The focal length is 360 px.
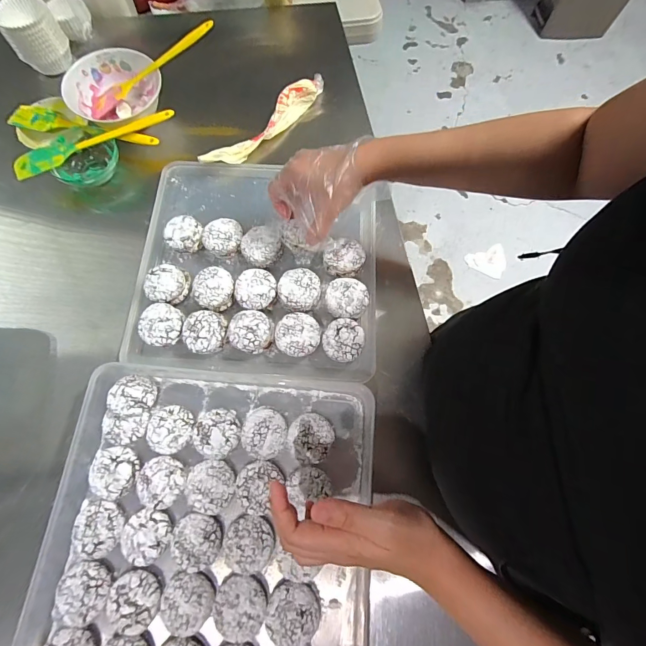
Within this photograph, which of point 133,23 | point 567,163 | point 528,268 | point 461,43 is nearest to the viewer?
point 567,163

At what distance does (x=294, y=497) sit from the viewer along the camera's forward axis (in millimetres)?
373

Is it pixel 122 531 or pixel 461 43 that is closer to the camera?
pixel 122 531

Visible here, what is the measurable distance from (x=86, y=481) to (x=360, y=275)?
1.231ft

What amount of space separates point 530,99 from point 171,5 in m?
1.644

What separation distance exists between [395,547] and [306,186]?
12.97 inches

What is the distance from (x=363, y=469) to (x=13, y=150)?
2.074ft

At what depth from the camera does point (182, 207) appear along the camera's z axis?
48.9 cm

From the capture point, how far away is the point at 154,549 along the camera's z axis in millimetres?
359

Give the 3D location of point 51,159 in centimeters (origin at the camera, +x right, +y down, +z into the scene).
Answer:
(-35.0, -21.1, 45.6)

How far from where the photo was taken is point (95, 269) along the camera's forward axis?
464 mm

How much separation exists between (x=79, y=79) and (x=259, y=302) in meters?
0.421

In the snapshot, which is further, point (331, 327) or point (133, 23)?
point (133, 23)

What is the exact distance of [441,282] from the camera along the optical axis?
1326 millimetres

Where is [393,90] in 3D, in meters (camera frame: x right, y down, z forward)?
(0.313, -1.033, 1.576)

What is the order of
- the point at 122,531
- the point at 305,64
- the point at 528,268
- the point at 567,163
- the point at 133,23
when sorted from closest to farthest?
1. the point at 567,163
2. the point at 122,531
3. the point at 133,23
4. the point at 305,64
5. the point at 528,268

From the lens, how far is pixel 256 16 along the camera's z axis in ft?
2.075

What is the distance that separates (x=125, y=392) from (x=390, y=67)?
1.842 m

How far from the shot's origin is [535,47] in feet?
5.413

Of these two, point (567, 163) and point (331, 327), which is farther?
point (331, 327)

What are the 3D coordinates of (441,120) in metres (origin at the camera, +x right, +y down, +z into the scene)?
(0.517, -0.887, 1.559)

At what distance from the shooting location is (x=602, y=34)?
166.7cm

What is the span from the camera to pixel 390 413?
1.363ft
